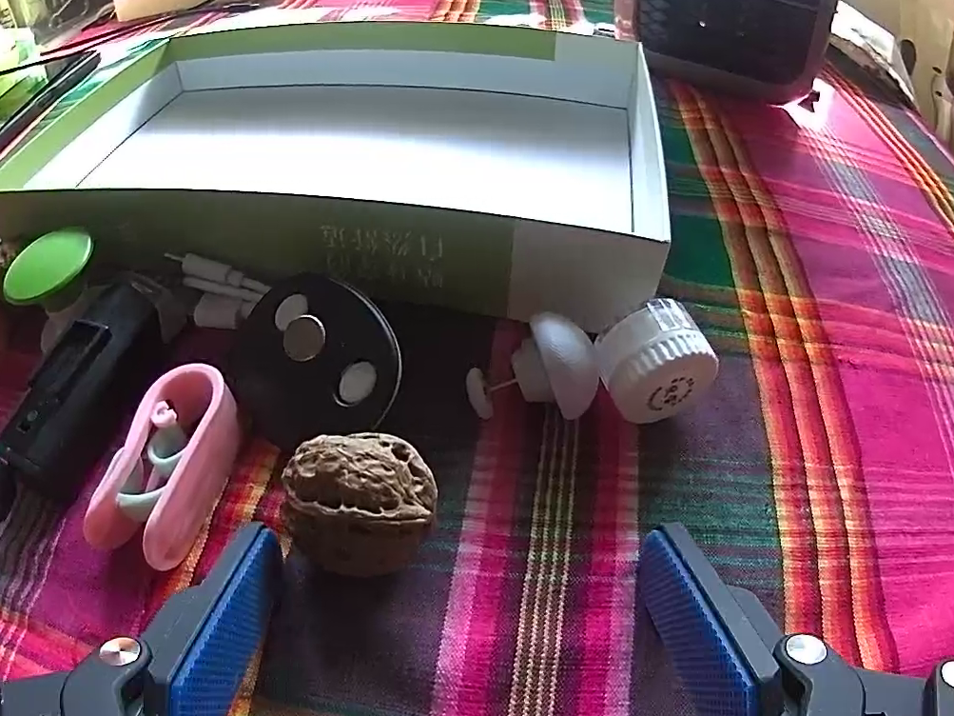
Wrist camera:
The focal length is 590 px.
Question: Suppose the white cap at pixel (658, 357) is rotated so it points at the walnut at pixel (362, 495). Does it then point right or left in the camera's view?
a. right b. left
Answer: b.

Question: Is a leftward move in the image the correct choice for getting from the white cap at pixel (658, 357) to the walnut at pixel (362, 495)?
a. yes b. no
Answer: a.

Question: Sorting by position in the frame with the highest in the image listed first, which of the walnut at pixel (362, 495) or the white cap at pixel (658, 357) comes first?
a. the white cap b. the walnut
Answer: a.

